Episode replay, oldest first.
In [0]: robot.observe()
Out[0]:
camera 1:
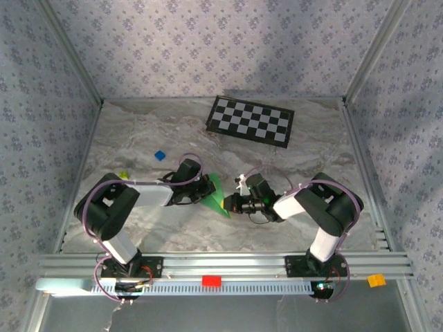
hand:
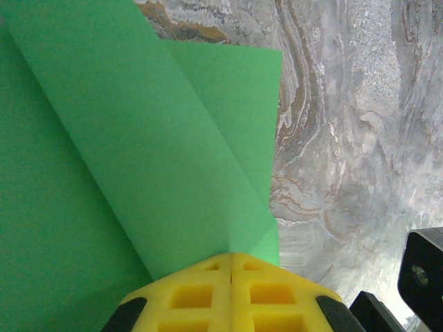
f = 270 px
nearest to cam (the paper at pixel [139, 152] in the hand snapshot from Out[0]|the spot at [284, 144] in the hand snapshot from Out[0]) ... paper at pixel [139, 152] in the hand snapshot from Out[0]
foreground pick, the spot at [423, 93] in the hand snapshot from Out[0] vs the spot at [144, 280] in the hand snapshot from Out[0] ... spot at [144, 280] in the hand snapshot from Out[0]
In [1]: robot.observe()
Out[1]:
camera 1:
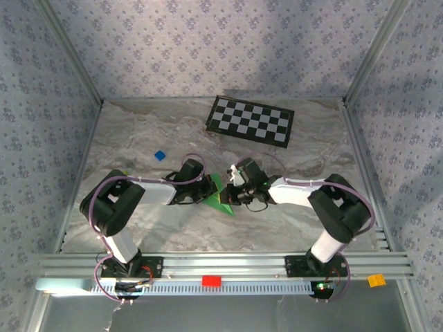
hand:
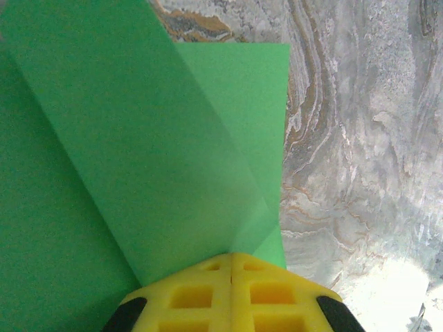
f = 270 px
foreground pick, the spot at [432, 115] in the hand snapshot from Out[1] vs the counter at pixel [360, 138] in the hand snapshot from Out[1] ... counter at pixel [360, 138] in the hand snapshot from Out[1]
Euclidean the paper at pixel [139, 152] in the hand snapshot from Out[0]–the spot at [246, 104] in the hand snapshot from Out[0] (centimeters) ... 4
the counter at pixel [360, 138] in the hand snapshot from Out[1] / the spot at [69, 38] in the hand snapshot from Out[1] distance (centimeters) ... 14
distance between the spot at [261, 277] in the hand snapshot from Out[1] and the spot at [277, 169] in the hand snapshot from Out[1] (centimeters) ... 4
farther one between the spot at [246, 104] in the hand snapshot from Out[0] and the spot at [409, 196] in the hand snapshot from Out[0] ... spot at [409, 196] in the hand snapshot from Out[0]
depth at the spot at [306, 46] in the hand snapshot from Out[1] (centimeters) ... 10
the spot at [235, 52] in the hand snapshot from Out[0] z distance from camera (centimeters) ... 8
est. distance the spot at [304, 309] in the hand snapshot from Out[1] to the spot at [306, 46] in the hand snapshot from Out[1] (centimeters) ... 8
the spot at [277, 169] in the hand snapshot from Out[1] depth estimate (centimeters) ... 10
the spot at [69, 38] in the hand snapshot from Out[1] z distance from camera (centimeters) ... 5
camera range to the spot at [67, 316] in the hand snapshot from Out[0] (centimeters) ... 7
